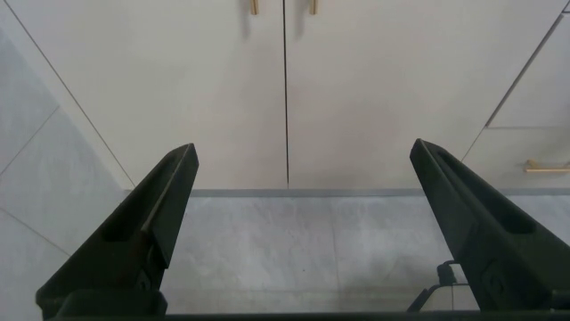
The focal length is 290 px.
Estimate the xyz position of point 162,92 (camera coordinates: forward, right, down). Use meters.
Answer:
(0.515, -0.217, -0.127)

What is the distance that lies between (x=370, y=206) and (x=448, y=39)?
0.491 meters

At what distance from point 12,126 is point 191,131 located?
274mm

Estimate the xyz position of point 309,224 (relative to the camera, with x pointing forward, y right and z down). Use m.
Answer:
(0.786, 0.069, 0.165)

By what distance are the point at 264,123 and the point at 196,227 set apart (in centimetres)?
37.6

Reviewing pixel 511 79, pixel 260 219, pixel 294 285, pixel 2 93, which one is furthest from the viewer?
pixel 260 219

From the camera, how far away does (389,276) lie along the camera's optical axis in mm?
693

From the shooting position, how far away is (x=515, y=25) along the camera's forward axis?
0.433 metres

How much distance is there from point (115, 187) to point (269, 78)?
18.61 inches

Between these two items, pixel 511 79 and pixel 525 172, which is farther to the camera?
pixel 525 172

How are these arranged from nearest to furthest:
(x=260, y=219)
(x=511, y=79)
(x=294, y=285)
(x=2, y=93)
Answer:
1. (x=2, y=93)
2. (x=511, y=79)
3. (x=294, y=285)
4. (x=260, y=219)

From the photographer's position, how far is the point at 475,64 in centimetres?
48.4

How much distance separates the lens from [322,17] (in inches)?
16.58

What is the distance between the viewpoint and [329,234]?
2.517 feet

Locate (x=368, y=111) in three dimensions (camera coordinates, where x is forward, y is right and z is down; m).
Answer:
(0.558, 0.163, -0.100)

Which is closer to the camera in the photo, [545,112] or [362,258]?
[545,112]

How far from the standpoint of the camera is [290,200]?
2.750 ft

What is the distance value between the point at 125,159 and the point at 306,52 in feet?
1.513

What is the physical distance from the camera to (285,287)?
0.677 meters

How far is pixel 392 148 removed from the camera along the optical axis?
0.638 m

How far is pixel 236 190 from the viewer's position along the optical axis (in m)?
0.824

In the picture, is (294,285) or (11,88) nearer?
(11,88)

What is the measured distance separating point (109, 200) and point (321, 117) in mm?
521
